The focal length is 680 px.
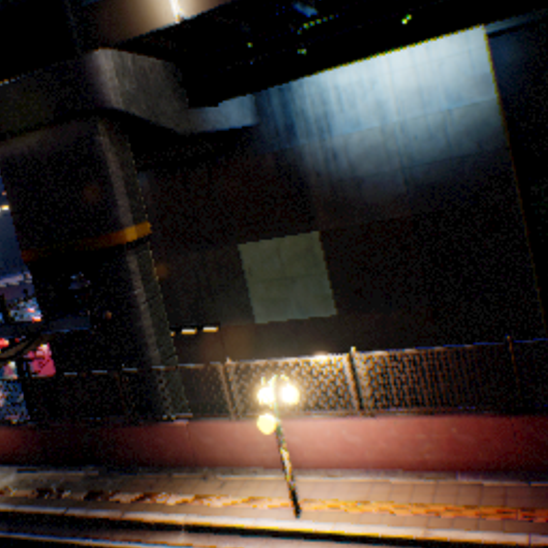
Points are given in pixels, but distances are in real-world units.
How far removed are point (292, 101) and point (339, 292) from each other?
6697 millimetres

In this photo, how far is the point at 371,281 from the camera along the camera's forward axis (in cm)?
2415

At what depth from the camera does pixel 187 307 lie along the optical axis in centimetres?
2657

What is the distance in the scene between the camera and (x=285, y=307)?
25314 millimetres

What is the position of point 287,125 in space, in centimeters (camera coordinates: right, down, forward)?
(34, -510, 2366)

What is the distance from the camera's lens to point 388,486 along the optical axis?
1274cm

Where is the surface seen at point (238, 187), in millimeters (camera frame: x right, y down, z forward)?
(-1380, -3150, 24742)

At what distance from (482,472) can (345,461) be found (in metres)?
2.28

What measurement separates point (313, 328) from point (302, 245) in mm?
3021

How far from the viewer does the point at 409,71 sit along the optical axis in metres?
22.1

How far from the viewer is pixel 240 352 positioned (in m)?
26.3

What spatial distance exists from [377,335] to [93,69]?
1386cm

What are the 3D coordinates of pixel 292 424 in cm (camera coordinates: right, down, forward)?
(24, 286, 1365)

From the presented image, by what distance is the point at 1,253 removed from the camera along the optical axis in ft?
236

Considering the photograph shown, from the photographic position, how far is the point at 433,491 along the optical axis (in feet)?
40.7

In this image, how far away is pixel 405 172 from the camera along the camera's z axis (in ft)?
75.3

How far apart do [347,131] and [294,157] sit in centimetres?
196
